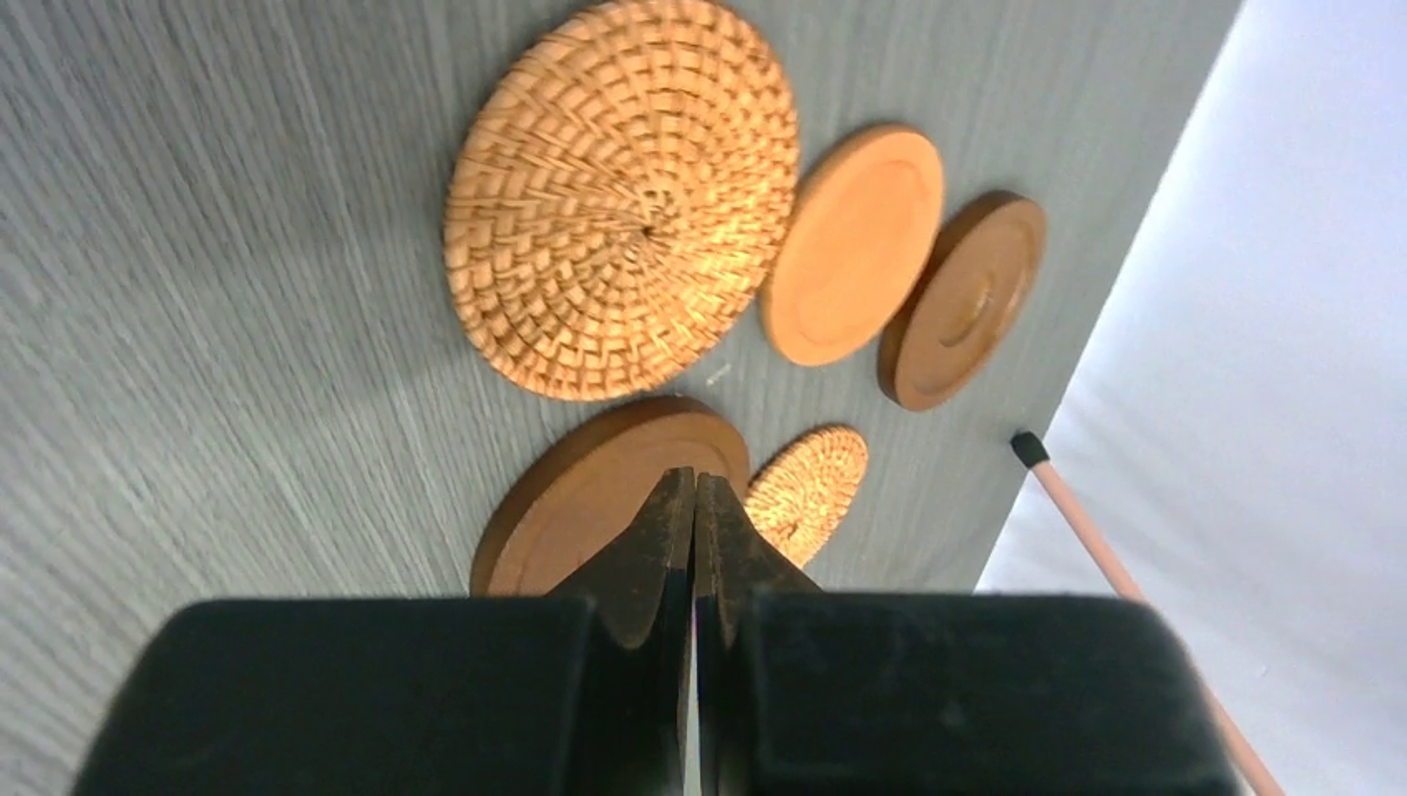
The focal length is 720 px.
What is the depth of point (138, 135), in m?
0.113
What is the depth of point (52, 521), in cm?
13.4
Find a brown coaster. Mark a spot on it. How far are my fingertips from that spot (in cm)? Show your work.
Where the fingertips would meet: pixel (687, 487), depth: about 14.9 cm
Brown coaster: pixel (571, 499), depth: about 21.8 cm
Forward = object depth - fingertip depth = 21.8 - 14.9 = 6.9 cm
Right of the fingertips: about -3.7 cm
Down from the fingertips: about 1.2 cm
Straight-line distance = sqrt(forward^2 + right^2 + down^2) = sqrt(6.9^2 + (-3.7)^2 + 1.2^2) = 7.9 cm
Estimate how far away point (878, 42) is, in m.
0.213
